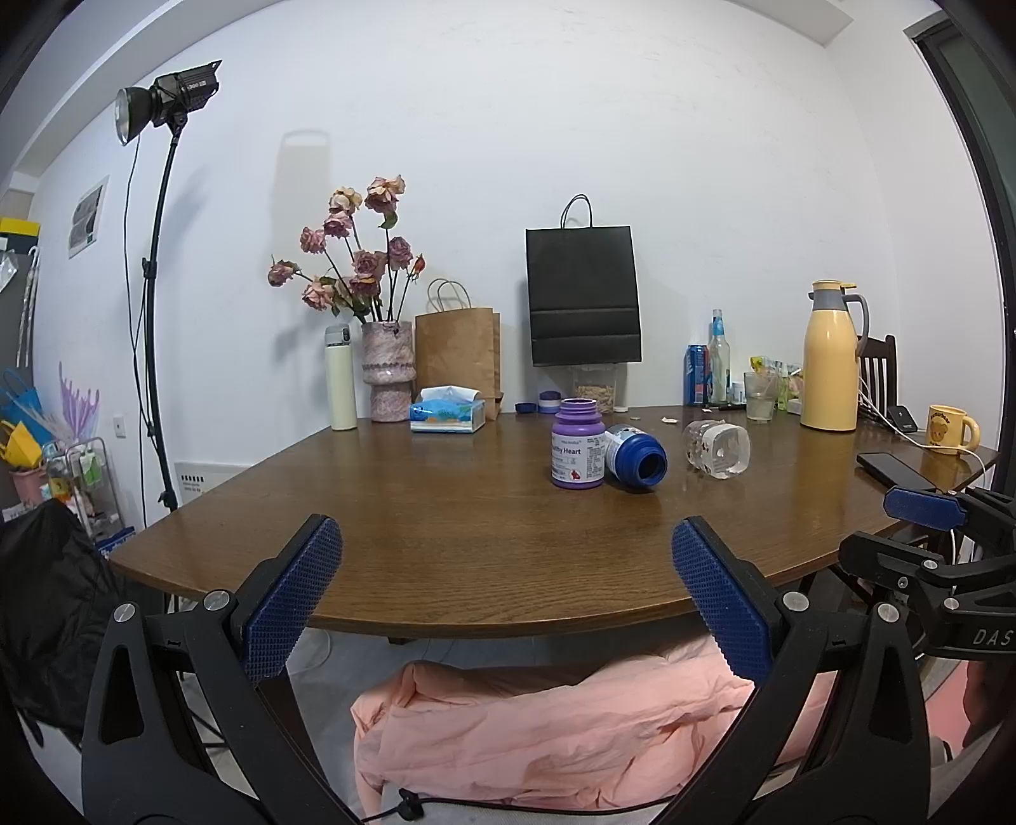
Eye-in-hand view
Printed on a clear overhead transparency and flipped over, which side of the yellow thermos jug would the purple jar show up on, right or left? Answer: right
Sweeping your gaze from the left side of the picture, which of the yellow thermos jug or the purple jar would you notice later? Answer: the yellow thermos jug
